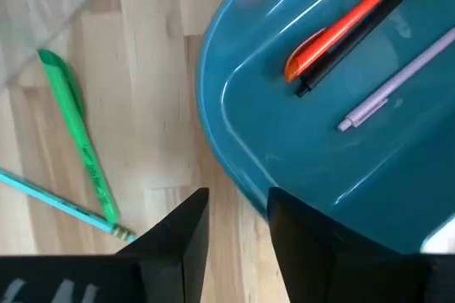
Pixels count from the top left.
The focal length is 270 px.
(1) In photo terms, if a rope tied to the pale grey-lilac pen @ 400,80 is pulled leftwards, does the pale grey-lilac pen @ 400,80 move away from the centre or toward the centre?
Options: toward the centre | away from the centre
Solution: toward the centre
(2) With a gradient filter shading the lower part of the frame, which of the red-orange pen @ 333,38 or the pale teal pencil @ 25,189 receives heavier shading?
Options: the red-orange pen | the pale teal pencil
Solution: the pale teal pencil
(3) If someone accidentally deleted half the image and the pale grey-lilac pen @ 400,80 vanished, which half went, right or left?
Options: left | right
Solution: right
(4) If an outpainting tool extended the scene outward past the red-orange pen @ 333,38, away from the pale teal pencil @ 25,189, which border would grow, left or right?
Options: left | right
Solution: right
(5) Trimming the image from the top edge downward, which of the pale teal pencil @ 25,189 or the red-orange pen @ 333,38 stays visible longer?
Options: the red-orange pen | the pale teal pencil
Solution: the pale teal pencil
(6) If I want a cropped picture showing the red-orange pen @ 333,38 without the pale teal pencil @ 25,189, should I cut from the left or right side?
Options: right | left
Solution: left
